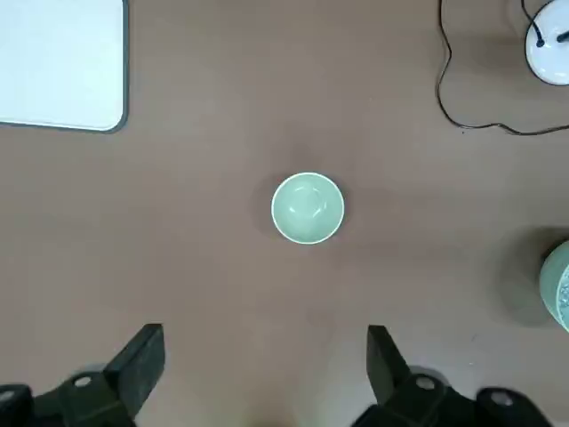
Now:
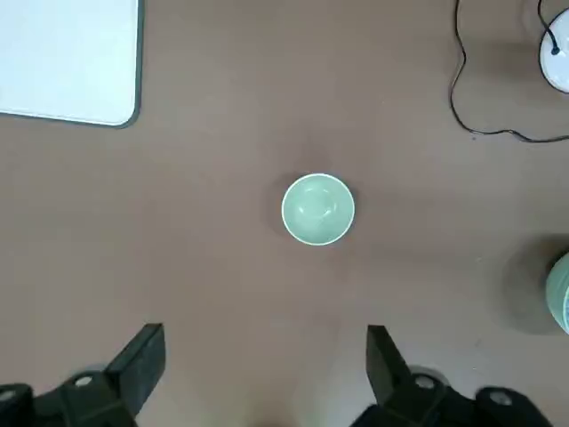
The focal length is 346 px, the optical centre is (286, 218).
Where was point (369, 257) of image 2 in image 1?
[361, 255]
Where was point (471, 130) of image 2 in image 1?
[459, 124]
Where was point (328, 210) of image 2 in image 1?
[318, 209]
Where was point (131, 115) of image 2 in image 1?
[119, 119]
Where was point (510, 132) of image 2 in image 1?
[499, 125]
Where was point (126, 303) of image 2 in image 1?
[121, 307]
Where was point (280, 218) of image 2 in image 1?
[271, 218]
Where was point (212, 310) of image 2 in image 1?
[207, 312]
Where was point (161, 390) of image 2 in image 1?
[158, 394]
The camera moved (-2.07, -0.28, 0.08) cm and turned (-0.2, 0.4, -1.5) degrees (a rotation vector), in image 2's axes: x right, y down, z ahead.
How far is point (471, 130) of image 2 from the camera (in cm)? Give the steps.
Match in image 1: (459, 124)
Lens distortion: small
With the camera's turn undone = (459, 124) rotated by (0.2, -0.4, 1.5) degrees = (459, 128)
Disparity in x = 459 - 471 = -12 px
Pixels from centre = 459 - 286 = 173 px
Depth = (focal length * move right - pixels from centre * move ahead) / disparity = (346 * (-2.07) - 173 * 0.08) / (-12) = (-716.22 - 13.84) / (-12) = -730.06 / (-12) = 60.8 cm
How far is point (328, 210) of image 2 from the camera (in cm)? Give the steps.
Match in image 1: (318, 209)
Lens distortion: small
With the camera's turn undone = (318, 209) rotated by (0.2, -0.4, 1.5) degrees = (316, 209)
Disparity in x = 316 - 328 = -12 px
Pixels from centre = 316 - 286 = 30 px
Depth = (focal length * move right - pixels from centre * move ahead) / disparity = (346 * (-2.07) - 30 * 0.08) / (-12) = (-716.22 - 2.4) / (-12) = -718.62 / (-12) = 59.9 cm
